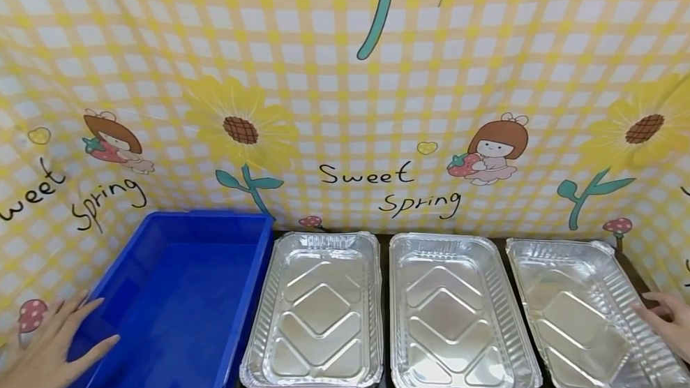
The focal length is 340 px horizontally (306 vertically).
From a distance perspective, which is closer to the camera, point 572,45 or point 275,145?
point 572,45

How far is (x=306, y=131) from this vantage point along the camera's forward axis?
1.658 feet

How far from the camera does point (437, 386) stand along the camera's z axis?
50.5 cm

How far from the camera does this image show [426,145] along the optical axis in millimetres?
529

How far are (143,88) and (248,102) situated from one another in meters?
0.170

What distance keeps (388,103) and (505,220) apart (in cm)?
39.8

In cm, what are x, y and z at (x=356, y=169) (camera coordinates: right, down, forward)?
(1.9, -4.7, 56.8)

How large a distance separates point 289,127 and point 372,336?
384 millimetres

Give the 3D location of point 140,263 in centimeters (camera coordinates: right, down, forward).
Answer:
(-37.6, 14.2, 63.6)

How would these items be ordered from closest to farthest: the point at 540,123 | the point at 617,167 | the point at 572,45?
1. the point at 572,45
2. the point at 540,123
3. the point at 617,167

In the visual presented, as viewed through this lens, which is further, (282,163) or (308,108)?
(282,163)

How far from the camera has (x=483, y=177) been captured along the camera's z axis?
60.2 centimetres

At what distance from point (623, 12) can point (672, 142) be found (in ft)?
0.950

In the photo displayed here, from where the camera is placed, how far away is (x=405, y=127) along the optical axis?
50.4cm

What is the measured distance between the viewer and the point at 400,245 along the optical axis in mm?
675

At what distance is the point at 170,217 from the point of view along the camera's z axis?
0.670 meters

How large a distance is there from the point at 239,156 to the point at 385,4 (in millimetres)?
350

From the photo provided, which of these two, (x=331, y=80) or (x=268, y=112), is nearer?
(x=331, y=80)

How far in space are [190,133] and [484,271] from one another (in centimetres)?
60.4

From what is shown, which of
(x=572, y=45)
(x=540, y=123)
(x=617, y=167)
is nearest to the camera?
(x=572, y=45)

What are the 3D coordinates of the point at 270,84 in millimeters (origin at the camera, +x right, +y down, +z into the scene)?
(-98, -159, 447)

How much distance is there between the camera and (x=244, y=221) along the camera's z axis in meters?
0.667

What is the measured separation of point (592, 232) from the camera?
0.705 metres
